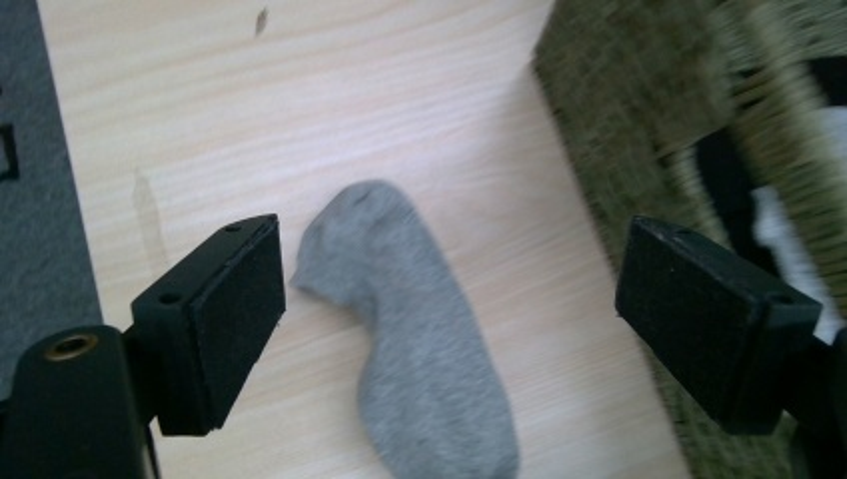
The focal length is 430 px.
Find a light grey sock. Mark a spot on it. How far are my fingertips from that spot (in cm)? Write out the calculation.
Where the fingertips would meet: pixel (462, 264), depth ≈ 11.2 cm
Light grey sock: pixel (434, 404), depth ≈ 19.1 cm
Ahead = object depth - fingertip depth = 19.1 - 11.2 = 7.9 cm
Right of the fingertips ≈ -0.5 cm
Down from the fingertips ≈ 6.7 cm
Distance = √(ahead² + right² + down²) = √(7.9² + (-0.5)² + 6.7²) = 10.4 cm
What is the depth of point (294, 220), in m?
0.214
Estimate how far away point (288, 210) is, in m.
0.215
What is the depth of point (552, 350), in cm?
20.8
